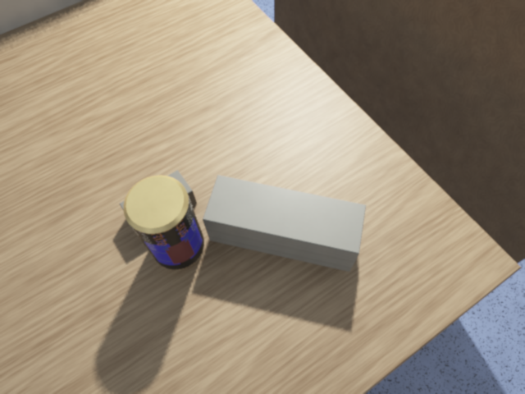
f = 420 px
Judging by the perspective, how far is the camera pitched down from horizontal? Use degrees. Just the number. 62
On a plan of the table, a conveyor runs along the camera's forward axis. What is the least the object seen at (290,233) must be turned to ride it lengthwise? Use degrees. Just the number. 74
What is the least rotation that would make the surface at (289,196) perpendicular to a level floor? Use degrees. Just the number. 90
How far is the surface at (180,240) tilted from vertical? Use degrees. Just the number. 0
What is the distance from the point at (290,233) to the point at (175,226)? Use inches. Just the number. 5.0
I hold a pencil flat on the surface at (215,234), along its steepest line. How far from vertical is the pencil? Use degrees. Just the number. 0
